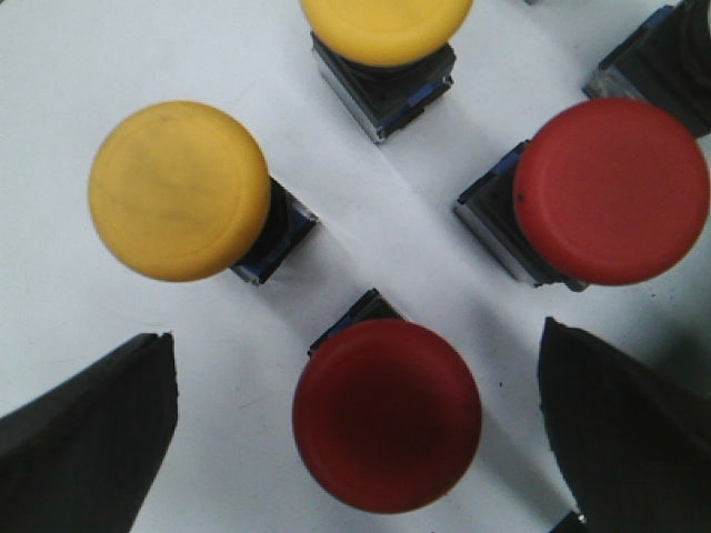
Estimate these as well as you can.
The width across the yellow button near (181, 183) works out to 38 mm.
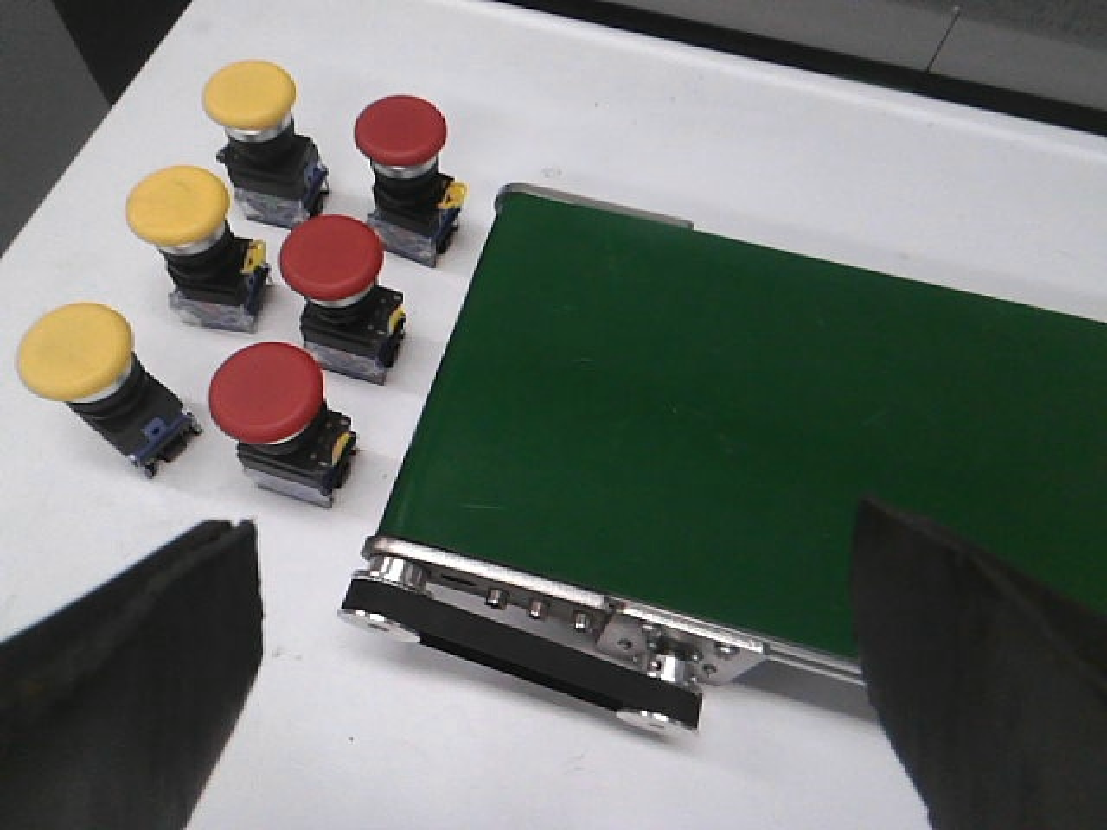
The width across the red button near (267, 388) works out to 37 mm.
